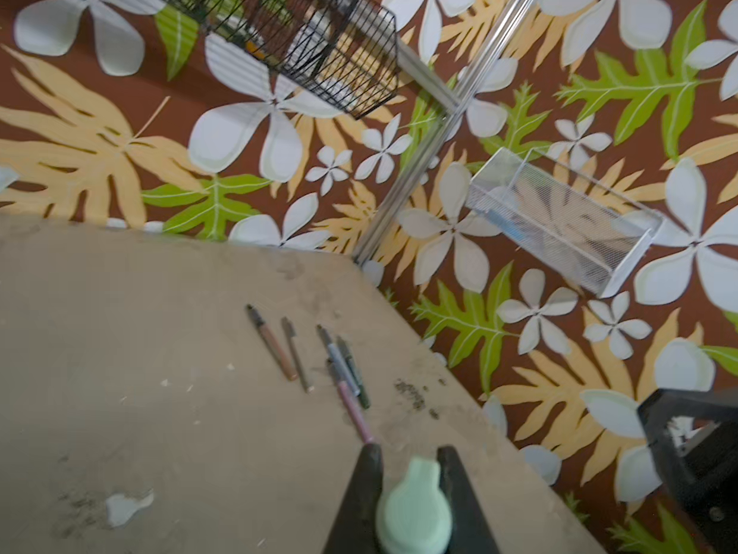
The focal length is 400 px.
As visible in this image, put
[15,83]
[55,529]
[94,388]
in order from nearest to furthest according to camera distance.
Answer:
[55,529] < [94,388] < [15,83]

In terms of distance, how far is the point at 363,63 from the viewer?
621 millimetres

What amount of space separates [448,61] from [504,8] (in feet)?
0.534

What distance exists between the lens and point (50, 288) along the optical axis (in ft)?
1.357

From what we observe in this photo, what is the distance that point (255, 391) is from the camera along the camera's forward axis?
45.5 centimetres

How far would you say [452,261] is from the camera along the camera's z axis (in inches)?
32.76

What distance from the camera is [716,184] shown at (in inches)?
21.67

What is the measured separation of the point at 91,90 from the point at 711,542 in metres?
0.615

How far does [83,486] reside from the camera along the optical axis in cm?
30.6

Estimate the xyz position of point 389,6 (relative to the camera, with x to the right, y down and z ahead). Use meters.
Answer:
(0.034, -0.392, 0.589)

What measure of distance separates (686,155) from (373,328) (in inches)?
22.56

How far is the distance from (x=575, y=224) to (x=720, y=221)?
0.670 feet

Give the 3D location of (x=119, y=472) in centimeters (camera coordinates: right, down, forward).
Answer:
(-18.0, 13.2, 32.6)

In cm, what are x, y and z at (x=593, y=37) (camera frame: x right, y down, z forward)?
(41.2, -41.0, 66.5)

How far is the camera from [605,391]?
648mm

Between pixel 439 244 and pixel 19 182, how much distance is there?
0.658 meters

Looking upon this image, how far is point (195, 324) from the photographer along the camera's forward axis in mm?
483

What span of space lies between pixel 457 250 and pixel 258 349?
0.470m

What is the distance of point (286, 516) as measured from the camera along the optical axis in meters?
0.368

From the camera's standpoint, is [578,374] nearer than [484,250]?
Yes

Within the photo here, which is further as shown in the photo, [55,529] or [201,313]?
[201,313]

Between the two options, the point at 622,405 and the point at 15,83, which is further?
the point at 622,405

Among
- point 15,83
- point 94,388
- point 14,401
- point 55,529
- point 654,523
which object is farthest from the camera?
point 654,523
